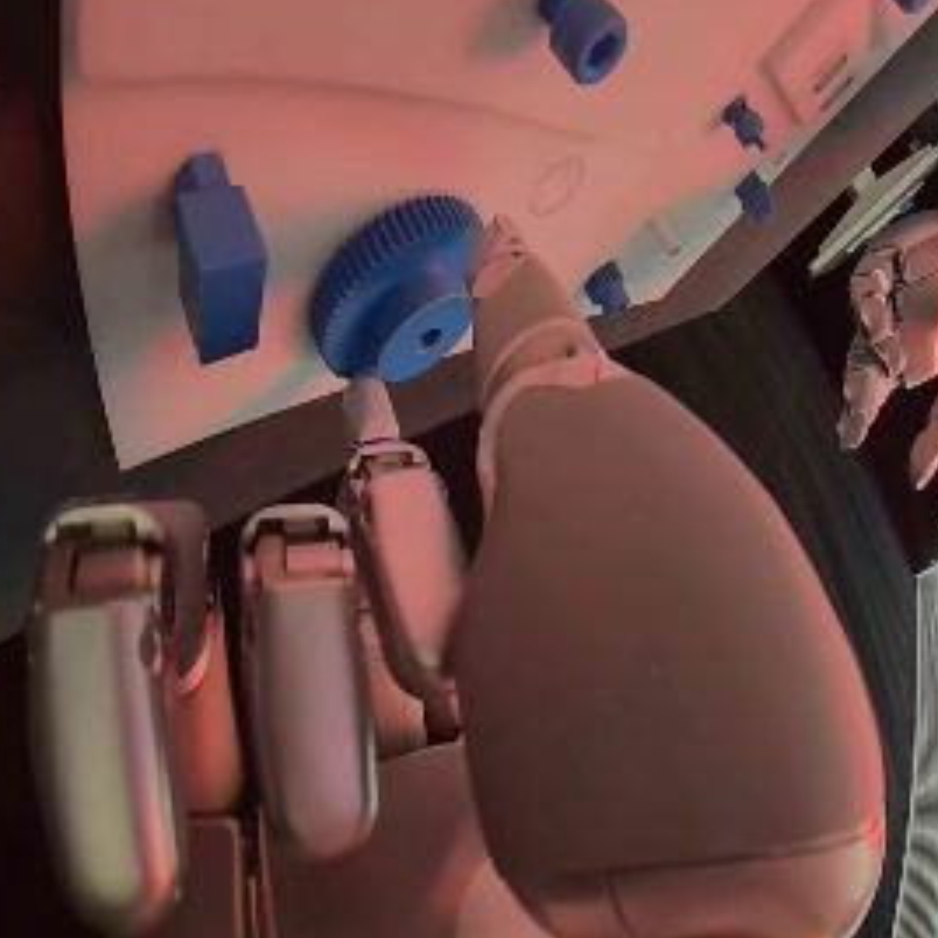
compared to the blue block seen at (215, 253), is the gear closer to or farther from the camera?
farther
Which side of the image would the blue block seen at (215, 253) move toward on its way to the gear, the left or the right?
right
